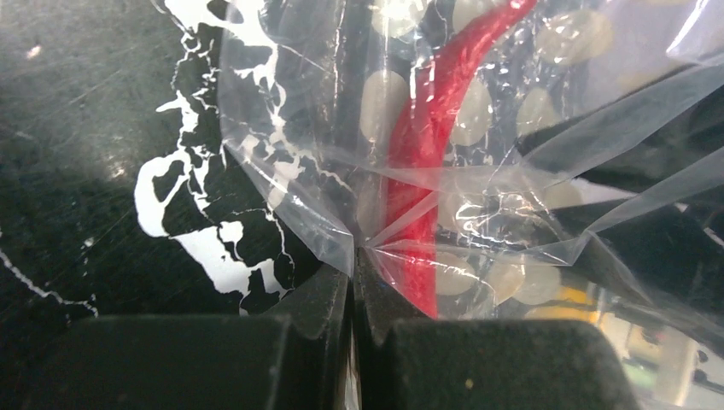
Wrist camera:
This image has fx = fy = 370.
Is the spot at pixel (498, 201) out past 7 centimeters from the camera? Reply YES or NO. YES
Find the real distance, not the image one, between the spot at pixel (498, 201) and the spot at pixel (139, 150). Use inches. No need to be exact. 6 inches
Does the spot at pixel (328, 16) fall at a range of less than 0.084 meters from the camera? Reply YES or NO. NO
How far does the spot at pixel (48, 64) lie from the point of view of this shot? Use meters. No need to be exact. 0.07 meters
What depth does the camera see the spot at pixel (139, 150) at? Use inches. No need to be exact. 3 inches
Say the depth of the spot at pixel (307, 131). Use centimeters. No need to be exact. 13 centimeters
